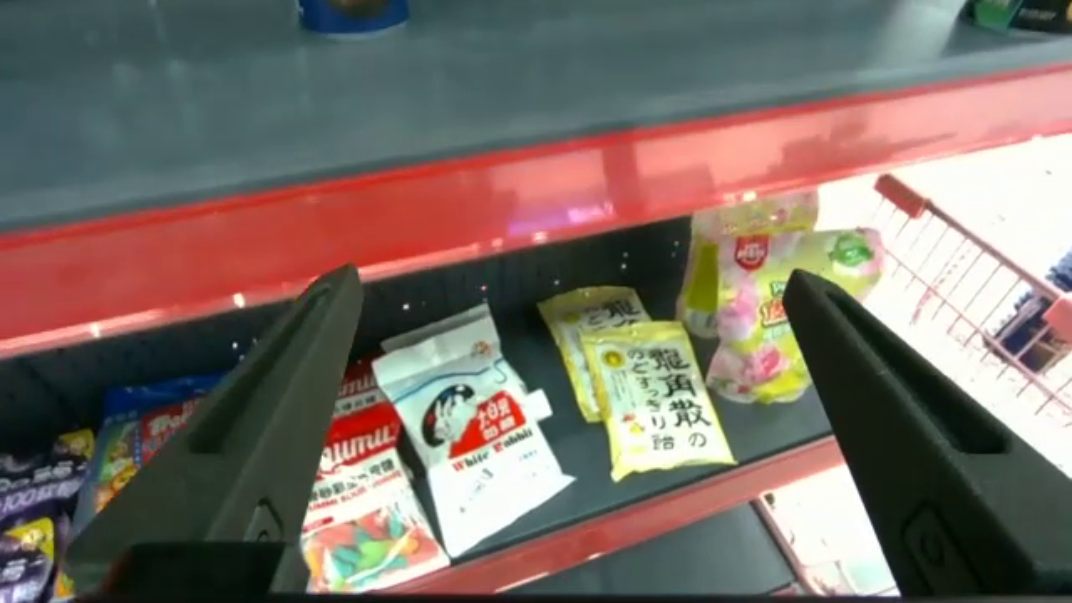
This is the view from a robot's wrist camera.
How far is the black shelf at pixel column 503, row 193 from the snack bags at pixel column 654, row 402? Roughly is fine. ~430 mm
Could a parallel gripper set to 50 mm close around the snack bags at pixel column 654, row 402? Return a boolean. False
Looking at this photo, what's the depth of the black shelf at pixel column 503, row 193? Roughly is fine. ~221 mm
